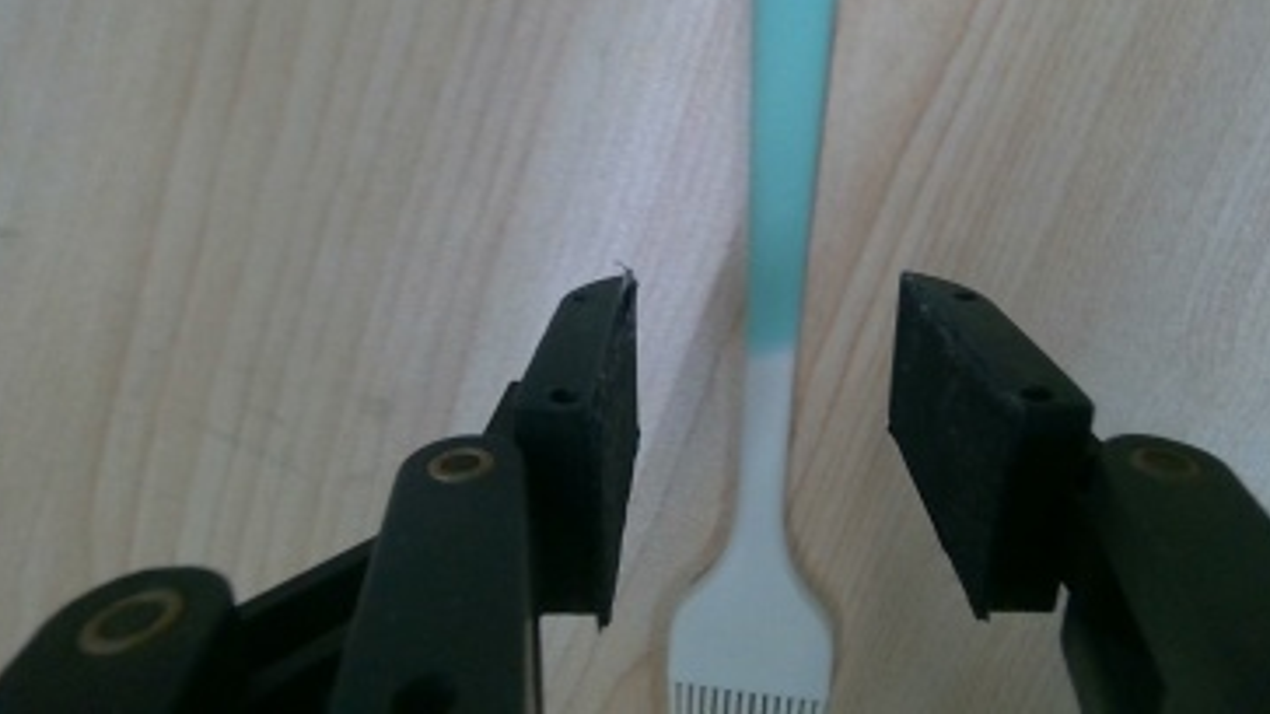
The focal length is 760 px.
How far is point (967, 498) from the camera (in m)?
0.081
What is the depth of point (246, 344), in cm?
16.0
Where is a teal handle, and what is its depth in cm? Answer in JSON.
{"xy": [778, 78], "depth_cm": 13.7}
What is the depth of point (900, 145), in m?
0.137
